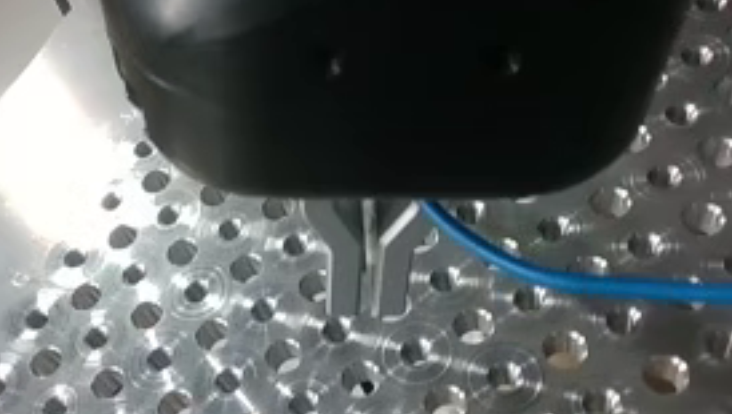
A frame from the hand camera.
- Under 10 inches from the camera, the spot at pixel column 367, row 401?
a: No
b: Yes
- b
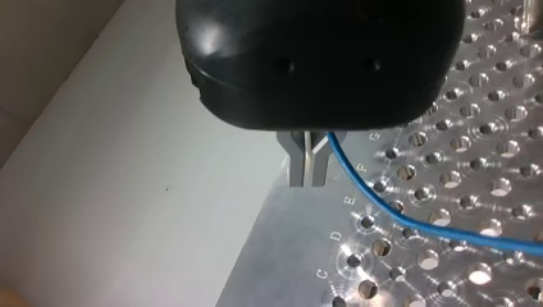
- Under 4.1 inches from the camera, the spot at pixel column 477, row 285?
a: Yes
b: No
- b
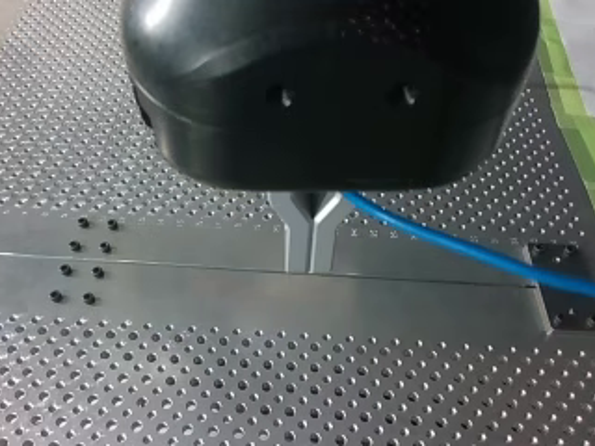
- Under 30 inches from the camera, the spot at pixel column 396, row 396?
a: No
b: Yes
- b
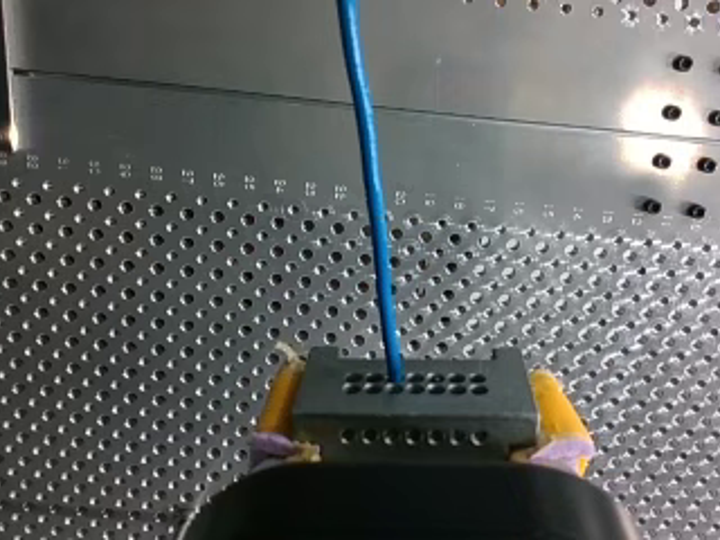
- Under 40 inches from the camera, the spot at pixel column 163, row 97?
a: No
b: Yes
- b
